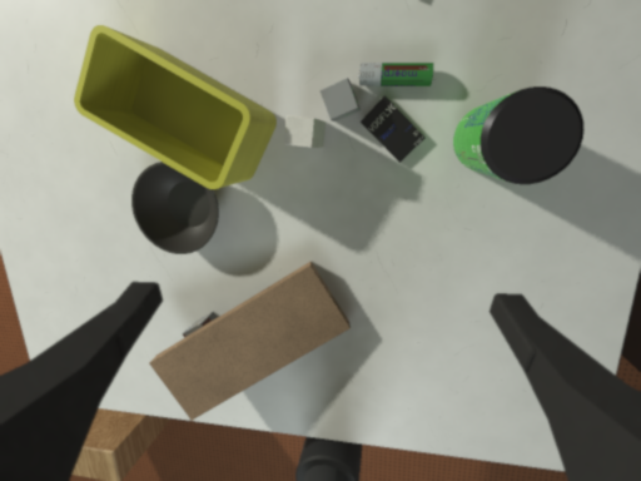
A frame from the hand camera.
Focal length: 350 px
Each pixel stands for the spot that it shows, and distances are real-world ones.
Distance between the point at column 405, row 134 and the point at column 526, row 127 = 13.7 cm
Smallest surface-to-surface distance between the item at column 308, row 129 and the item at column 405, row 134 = 3.7 cm
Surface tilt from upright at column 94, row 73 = 0 deg
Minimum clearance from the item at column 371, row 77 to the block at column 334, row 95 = 0.8 cm
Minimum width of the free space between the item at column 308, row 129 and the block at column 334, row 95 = 0.9 cm
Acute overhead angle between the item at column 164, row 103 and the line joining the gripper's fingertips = 27 deg
